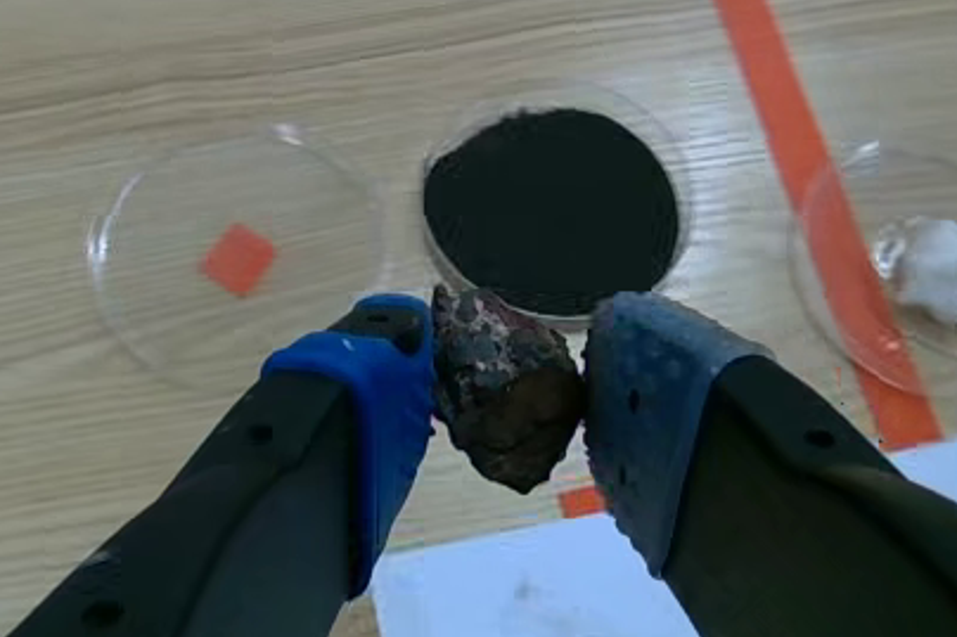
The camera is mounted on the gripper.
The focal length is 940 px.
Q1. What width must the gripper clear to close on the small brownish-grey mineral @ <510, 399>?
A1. A gripper closing on the small brownish-grey mineral @ <510, 399> needs an opening of about 2.2 centimetres.

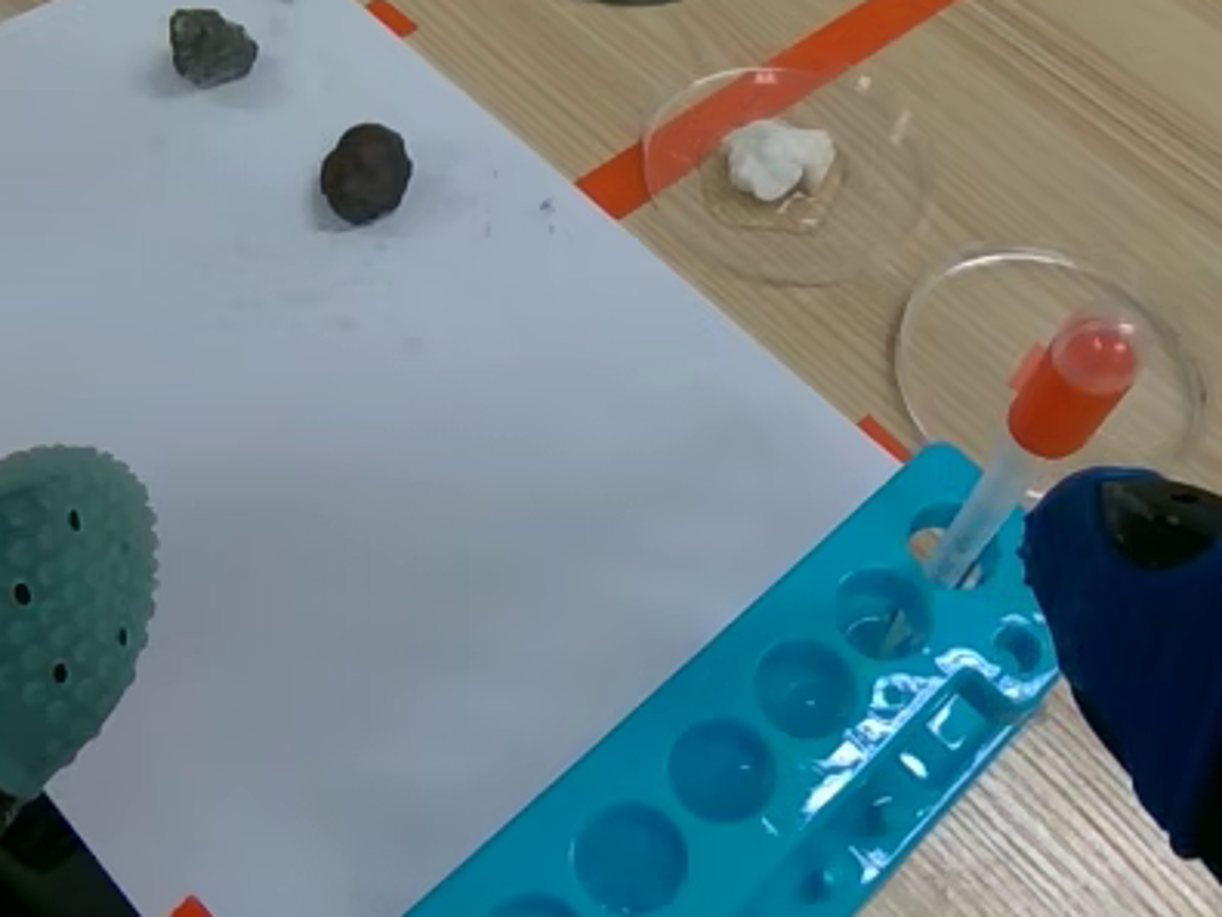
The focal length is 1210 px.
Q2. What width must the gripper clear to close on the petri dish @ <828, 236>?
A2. A gripper closing on the petri dish @ <828, 236> needs an opening of about 9.0 centimetres.

